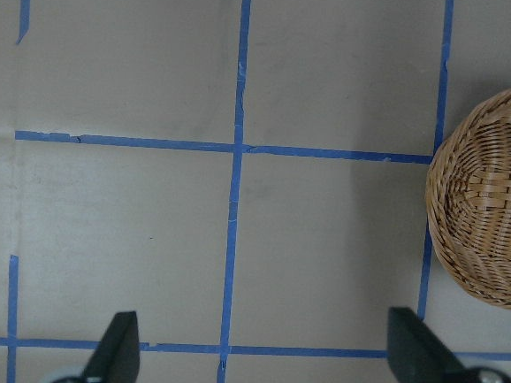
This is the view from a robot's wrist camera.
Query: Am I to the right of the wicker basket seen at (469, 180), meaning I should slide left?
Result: No.
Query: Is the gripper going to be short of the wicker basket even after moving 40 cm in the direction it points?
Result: No.
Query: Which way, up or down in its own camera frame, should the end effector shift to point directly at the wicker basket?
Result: Up, toward the wicker basket.
